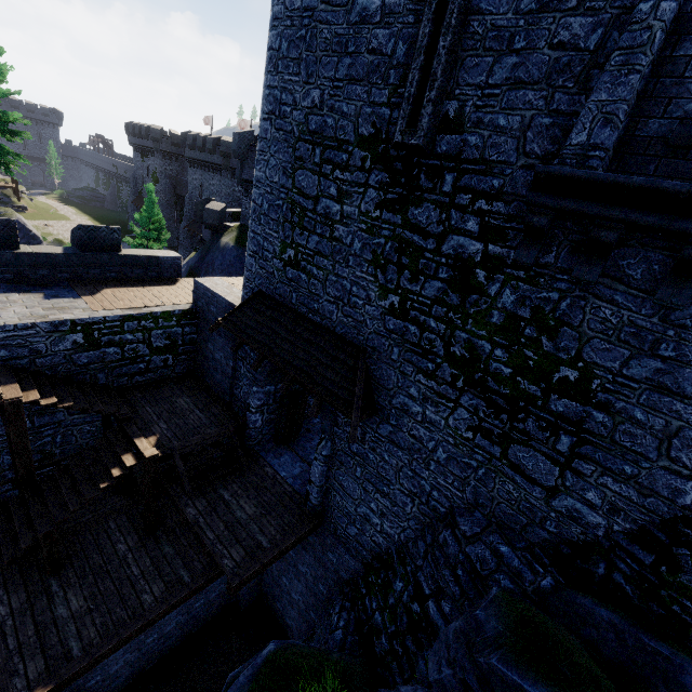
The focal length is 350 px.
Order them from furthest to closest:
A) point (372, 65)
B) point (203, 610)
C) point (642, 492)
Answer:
point (203, 610)
point (372, 65)
point (642, 492)

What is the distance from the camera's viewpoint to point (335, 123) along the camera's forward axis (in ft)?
25.3

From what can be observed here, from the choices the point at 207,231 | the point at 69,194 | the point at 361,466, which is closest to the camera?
the point at 361,466

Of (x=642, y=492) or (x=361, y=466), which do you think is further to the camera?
(x=361, y=466)

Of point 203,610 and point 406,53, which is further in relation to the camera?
point 203,610

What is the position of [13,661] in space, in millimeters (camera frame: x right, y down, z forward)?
(-7519, 7127, 7824)

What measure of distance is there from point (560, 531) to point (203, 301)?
12243 mm

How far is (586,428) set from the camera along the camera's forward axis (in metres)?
5.53

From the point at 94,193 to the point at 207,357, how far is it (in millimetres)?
86371

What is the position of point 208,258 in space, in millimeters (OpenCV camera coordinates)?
(-11331, -7154, 28438)

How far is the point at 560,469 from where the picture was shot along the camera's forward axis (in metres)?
5.88

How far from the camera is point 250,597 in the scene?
13258mm

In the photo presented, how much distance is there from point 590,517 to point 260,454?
9517 mm

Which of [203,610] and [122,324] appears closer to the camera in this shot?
[122,324]

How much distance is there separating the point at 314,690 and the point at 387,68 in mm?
12742

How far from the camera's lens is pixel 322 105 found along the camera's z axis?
787 centimetres

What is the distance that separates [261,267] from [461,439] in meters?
7.28

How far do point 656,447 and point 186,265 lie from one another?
31.9 meters

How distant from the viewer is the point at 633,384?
5055 mm

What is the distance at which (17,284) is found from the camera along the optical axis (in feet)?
37.9

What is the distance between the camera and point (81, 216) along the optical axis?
2466 inches

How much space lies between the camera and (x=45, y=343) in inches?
395

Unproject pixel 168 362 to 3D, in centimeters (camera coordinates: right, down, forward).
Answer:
(-675, 64, 1313)
